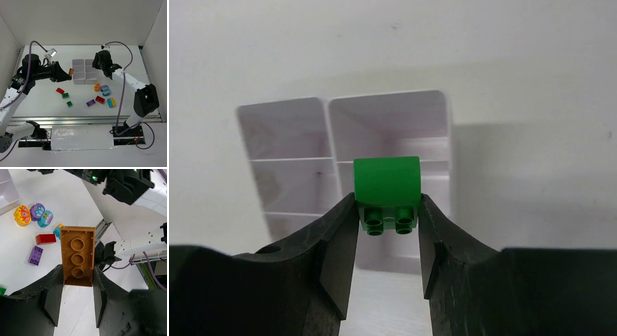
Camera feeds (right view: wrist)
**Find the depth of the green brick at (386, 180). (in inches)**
5.4 inches.

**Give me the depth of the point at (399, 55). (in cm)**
35.2 centimetres.

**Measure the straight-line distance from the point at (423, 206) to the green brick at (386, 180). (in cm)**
2.3 centimetres.

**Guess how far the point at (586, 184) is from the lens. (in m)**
0.273 metres.

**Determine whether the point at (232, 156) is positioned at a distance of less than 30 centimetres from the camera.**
Nope.

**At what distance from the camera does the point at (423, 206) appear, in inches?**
5.0 inches.

